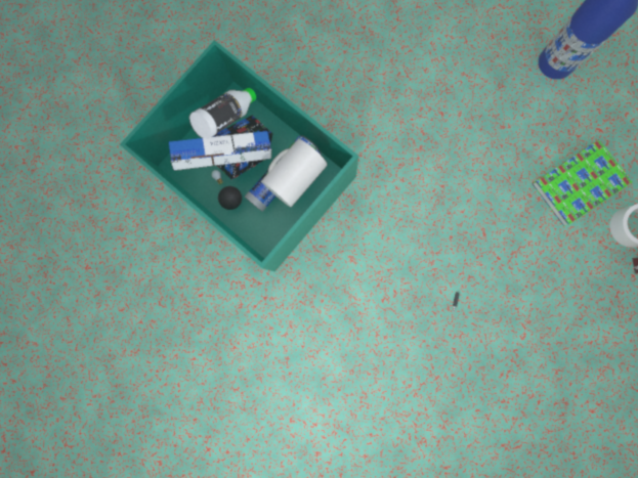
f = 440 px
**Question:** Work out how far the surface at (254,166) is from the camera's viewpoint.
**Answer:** 1077 millimeters

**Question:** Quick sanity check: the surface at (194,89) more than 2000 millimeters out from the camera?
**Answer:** no

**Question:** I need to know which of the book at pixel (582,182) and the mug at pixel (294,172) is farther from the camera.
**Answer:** the book

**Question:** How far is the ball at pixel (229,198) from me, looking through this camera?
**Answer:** 1015 millimeters

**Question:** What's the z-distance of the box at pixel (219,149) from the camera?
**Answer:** 899 millimeters

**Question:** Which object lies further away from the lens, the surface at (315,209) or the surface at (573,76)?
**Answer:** the surface at (573,76)

